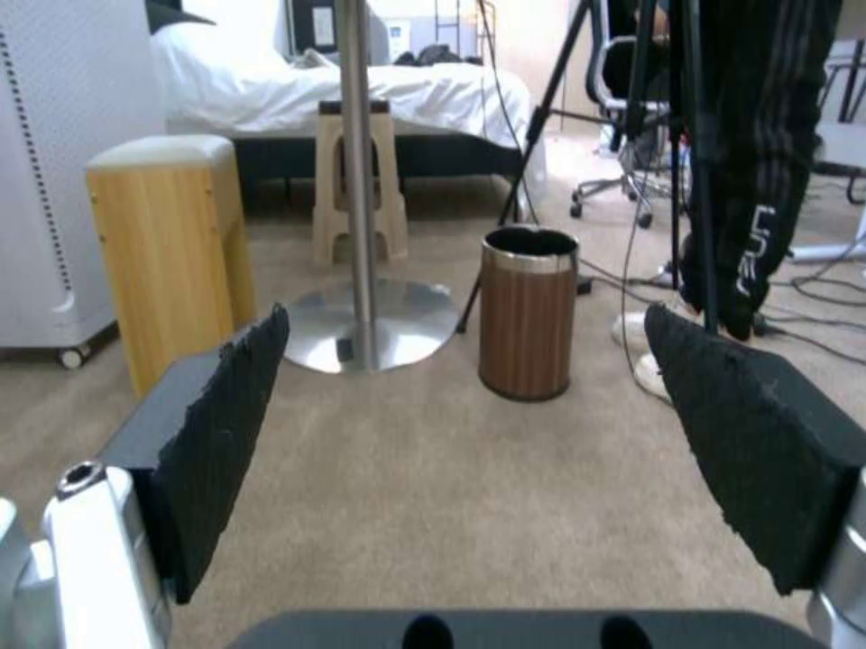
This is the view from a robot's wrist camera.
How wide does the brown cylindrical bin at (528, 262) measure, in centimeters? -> ~19.7 cm.
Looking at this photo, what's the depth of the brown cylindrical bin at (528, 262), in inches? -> ~34.4 in.
